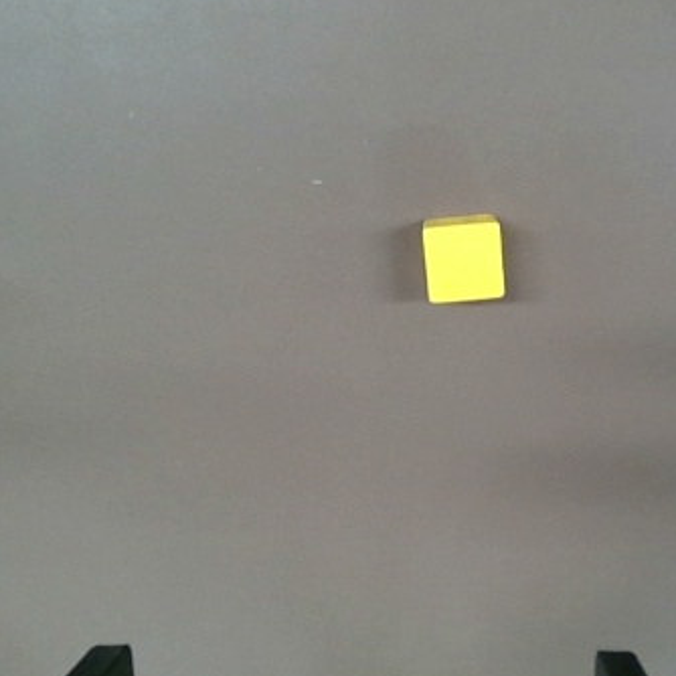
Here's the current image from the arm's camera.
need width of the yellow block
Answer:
Around 48 mm
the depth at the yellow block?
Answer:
Around 499 mm
